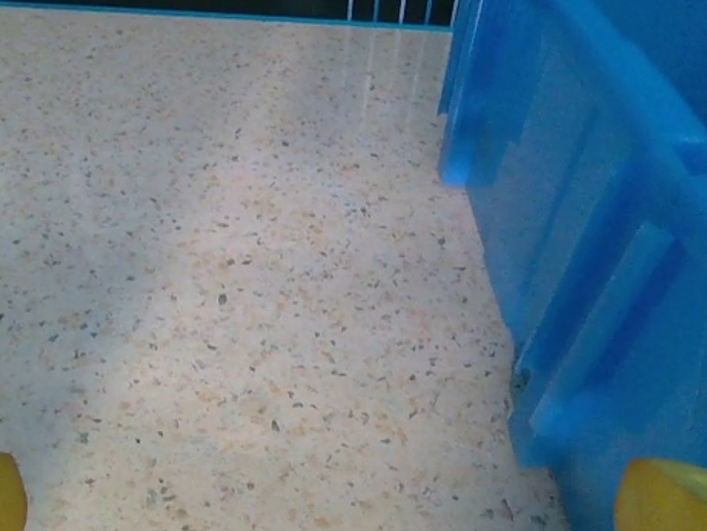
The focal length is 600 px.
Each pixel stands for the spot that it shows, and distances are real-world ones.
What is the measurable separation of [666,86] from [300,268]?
5.71 inches

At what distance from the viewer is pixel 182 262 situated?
23.7 centimetres

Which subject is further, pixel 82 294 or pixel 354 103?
pixel 354 103

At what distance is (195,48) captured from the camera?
36.6 centimetres

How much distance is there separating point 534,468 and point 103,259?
0.577 ft

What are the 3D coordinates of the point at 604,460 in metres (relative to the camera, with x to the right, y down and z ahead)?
(0.060, 0.047, 0.147)

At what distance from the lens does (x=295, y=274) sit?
237 mm

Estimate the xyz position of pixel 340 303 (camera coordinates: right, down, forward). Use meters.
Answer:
(-0.005, 0.015, 0.228)

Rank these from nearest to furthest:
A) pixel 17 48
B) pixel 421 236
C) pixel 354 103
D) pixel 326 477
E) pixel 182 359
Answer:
pixel 326 477 < pixel 182 359 < pixel 421 236 < pixel 354 103 < pixel 17 48

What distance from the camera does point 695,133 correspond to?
11.7 centimetres

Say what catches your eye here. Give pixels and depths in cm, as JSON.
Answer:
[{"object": "tray wall", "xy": [617, 256], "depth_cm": 13.3}]

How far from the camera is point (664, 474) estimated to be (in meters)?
0.084

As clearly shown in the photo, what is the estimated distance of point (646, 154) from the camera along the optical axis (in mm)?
118

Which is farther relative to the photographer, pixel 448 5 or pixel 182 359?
pixel 448 5

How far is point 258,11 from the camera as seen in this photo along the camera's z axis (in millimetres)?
433

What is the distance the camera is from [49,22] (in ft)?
1.248

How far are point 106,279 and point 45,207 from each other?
0.187 feet

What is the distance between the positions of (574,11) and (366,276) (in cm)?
11.9
